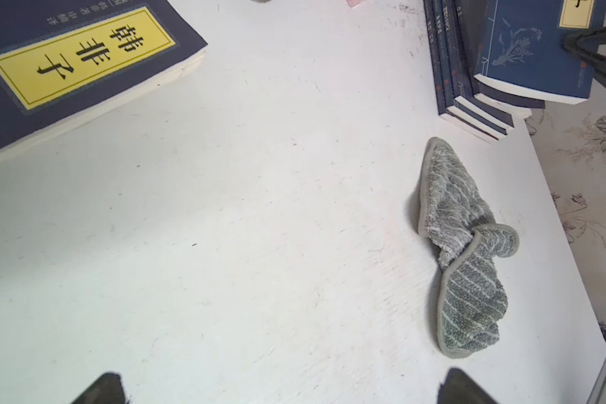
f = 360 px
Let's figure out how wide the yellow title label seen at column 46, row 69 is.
about 3.1 centimetres
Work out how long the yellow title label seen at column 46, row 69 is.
about 9.0 centimetres
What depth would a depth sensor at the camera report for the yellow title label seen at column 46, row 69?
about 18.8 centimetres
